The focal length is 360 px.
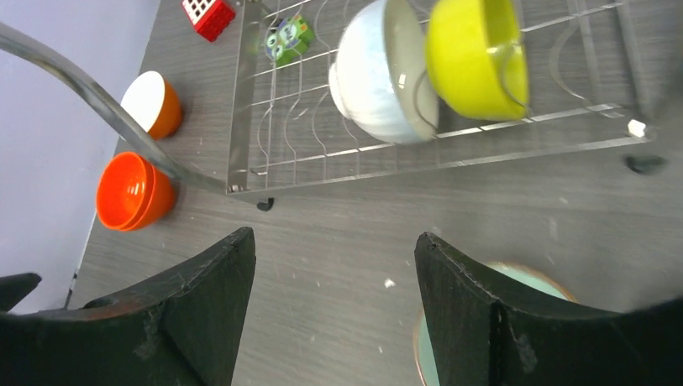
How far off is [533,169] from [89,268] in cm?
70.2

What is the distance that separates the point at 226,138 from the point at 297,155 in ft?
0.458

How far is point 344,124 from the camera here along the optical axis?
426mm

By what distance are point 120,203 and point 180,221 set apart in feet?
0.310

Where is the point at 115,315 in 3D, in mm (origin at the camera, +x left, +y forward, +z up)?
(38, 60, -21)

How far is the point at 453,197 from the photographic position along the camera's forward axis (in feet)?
1.134

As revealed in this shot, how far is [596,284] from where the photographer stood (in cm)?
27.5

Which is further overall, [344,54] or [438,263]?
[344,54]

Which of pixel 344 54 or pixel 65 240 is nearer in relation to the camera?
pixel 344 54

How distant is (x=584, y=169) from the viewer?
0.297 m

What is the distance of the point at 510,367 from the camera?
0.223 ft

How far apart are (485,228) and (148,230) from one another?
497 mm

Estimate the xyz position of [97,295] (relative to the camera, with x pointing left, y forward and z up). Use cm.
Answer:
(40.5, 59.7, -17.1)

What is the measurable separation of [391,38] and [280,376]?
35.3cm

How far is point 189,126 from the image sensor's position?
57.8 cm

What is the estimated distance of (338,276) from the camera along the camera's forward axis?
0.386 metres

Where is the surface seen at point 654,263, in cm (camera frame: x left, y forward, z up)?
(-22.8, 26.1, -5.1)

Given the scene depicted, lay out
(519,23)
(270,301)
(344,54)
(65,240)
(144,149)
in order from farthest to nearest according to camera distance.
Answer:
(65,240) → (270,301) → (519,23) → (144,149) → (344,54)

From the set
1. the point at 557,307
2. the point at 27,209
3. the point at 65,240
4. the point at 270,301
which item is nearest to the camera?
the point at 557,307

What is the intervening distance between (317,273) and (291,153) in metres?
0.153

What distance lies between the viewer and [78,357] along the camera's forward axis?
0.170ft

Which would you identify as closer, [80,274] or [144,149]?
[144,149]

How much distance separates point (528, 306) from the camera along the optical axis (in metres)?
0.072
